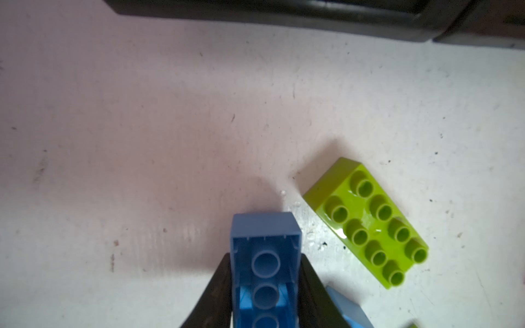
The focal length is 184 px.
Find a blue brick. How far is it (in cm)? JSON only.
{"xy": [266, 227], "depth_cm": 8.5}
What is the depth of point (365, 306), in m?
0.125
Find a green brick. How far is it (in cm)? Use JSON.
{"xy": [366, 221], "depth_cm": 9.3}
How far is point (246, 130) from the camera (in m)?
0.097
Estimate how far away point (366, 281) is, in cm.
12.1
